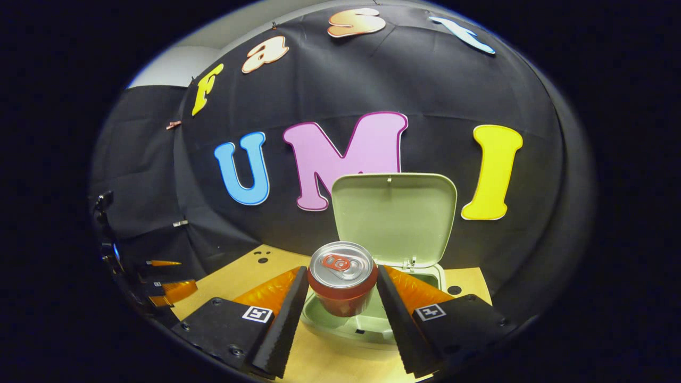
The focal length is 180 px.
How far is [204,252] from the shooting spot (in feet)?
2.351

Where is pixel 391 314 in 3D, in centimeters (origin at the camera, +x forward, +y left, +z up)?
(8.0, -3.2, -8.4)

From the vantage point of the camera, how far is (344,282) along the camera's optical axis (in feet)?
0.355

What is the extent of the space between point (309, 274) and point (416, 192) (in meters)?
0.171

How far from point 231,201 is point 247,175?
8.39 inches

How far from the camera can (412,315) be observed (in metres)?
0.065

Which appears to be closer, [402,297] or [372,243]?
[402,297]

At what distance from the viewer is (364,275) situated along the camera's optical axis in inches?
4.44

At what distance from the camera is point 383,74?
29.7 cm

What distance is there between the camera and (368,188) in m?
0.239

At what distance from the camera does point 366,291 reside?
110mm

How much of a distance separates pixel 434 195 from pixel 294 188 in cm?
42.1

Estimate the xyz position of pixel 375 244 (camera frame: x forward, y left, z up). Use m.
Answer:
(0.280, -0.060, -0.093)

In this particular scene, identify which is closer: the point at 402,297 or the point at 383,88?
the point at 402,297

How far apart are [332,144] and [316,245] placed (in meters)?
0.431

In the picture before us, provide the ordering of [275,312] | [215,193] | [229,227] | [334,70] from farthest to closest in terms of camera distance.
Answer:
[229,227] → [215,193] → [334,70] → [275,312]

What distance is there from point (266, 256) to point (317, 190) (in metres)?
0.527

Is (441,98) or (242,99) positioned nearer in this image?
(441,98)

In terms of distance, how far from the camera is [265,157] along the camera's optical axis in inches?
20.10

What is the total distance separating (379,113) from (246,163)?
48.5 centimetres

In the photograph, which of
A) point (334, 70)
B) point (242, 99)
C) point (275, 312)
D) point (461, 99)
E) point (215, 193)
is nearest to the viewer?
point (275, 312)

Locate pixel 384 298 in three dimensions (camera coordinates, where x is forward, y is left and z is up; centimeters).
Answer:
(10.3, -3.3, -8.5)

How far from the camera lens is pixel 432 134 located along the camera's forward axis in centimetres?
31.4
